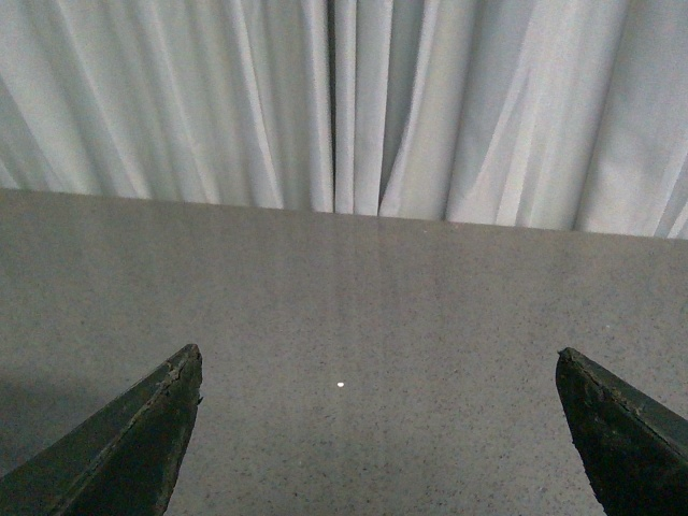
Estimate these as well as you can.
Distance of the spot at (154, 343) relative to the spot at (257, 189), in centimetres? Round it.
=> 34 cm.
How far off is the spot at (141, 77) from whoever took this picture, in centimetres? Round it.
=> 66 cm.
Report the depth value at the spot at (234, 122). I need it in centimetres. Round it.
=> 67 cm.
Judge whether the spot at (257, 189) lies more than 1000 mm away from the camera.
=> No.
